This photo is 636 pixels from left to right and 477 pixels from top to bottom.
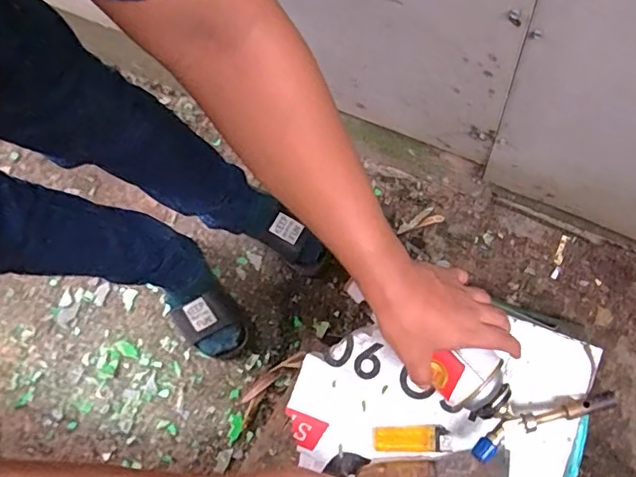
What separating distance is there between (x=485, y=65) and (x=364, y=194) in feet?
0.906

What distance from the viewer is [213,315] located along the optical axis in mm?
1067

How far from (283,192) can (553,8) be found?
28.4 cm

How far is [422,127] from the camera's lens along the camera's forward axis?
0.794 meters

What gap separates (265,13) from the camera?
1.093 ft

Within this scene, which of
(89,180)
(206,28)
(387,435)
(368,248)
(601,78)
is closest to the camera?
(206,28)

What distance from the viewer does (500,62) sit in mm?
549

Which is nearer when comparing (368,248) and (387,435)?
(368,248)

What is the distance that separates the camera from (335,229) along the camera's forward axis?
40.4 cm

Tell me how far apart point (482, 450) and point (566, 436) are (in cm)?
9.4

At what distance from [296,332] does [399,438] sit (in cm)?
55.8

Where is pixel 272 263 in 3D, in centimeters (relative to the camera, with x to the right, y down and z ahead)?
(-8.1, 4.9, 112.1)

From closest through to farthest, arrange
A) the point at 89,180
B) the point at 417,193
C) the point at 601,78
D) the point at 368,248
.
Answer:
the point at 368,248
the point at 601,78
the point at 417,193
the point at 89,180

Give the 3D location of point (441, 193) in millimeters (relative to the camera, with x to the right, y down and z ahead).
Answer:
(249, -90, 1042)

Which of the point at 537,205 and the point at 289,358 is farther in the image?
the point at 289,358

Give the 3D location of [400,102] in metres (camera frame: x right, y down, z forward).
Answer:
(0.119, -0.192, 0.746)

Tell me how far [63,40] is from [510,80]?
494mm

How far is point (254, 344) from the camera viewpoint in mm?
1089

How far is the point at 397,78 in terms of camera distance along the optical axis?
68.5 centimetres

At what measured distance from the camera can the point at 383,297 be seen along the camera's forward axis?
428 mm

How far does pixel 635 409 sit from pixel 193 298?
2.717ft

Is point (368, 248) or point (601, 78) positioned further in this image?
point (601, 78)

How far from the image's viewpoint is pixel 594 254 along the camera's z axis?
0.930 metres
